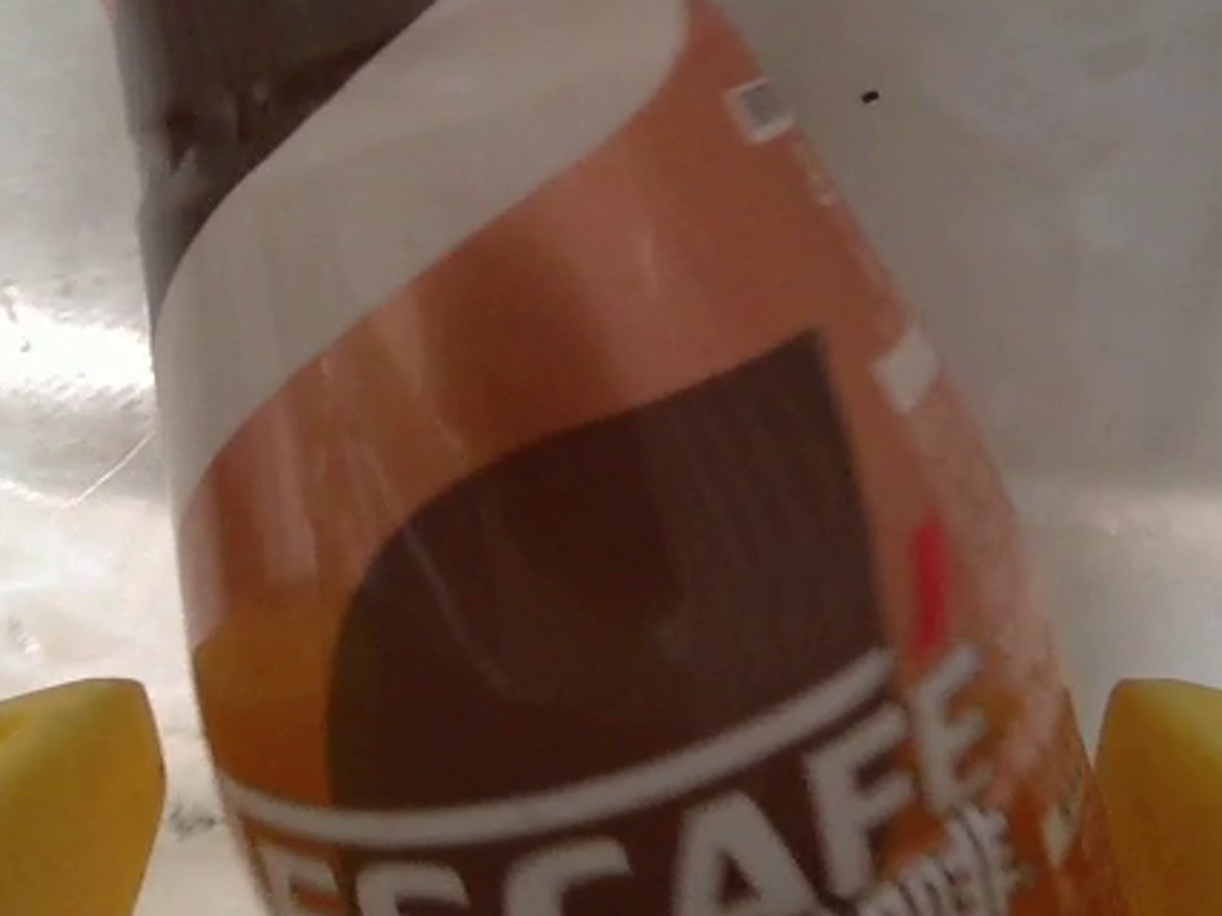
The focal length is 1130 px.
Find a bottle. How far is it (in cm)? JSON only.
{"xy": [619, 639], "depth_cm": 5.9}
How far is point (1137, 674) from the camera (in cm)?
12.1
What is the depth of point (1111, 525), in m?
0.11
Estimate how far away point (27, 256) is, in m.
0.10
